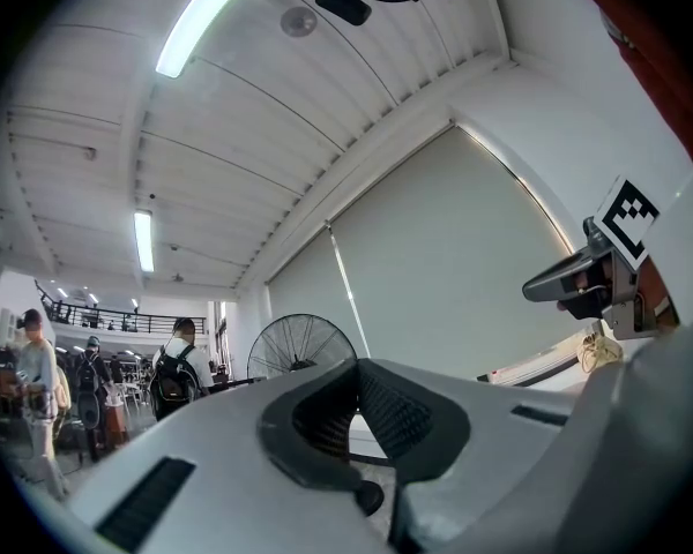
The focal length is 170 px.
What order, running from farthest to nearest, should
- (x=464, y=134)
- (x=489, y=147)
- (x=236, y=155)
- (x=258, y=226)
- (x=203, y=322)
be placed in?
(x=203, y=322)
(x=258, y=226)
(x=236, y=155)
(x=464, y=134)
(x=489, y=147)

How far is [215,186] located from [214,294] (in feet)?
8.166

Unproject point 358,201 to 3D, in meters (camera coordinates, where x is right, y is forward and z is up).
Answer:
(0.130, 1.827, 0.840)

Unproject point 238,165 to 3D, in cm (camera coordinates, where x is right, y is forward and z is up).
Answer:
(-107.3, 139.3, 109.1)

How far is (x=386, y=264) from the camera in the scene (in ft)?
5.002

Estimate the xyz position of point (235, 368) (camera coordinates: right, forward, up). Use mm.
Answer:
(-2635, 3450, -2154)

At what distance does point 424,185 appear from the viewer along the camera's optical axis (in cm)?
134.9

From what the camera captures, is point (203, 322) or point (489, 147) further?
point (203, 322)

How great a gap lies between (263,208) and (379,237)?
4.858 ft

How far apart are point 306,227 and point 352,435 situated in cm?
233.7

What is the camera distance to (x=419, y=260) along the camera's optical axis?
4.360 feet

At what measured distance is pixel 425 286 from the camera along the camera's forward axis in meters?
1.275

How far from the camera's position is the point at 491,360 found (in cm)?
89.8

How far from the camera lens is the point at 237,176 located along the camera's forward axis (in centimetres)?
148.8

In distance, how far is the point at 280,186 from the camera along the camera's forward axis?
5.870 feet

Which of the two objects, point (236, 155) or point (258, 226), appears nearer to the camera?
point (236, 155)

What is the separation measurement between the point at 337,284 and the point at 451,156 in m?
1.671

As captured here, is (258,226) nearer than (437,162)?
No

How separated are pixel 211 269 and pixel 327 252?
7.385ft

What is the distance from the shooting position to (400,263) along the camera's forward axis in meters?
1.436

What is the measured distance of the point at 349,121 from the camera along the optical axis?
52.23 inches

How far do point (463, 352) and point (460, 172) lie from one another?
1424 millimetres

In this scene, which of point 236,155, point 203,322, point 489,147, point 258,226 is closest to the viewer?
point 489,147
